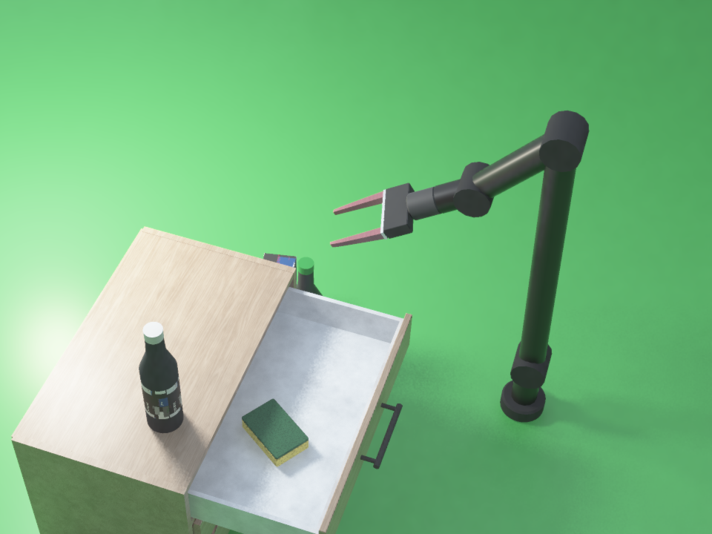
Which of point x=459, y=233 and the bottle located at x=160, y=382 is at the greater distance from the camera?

point x=459, y=233

The sponge located at x=275, y=432 vs point x=568, y=5, which is nearer the lens?

the sponge located at x=275, y=432

Depth to point x=109, y=363, please. Give it in cm. A rough figure will do. Write numbers in words.

two hundred eleven centimetres

What's the distance to point x=583, y=347 from the camera position? Give it in cm. A rough figure will do. Write numbers in words.

two hundred fifty-eight centimetres

Does point x=348, y=229 lie farther from the camera than point x=42, y=518? Return a boolean.

true

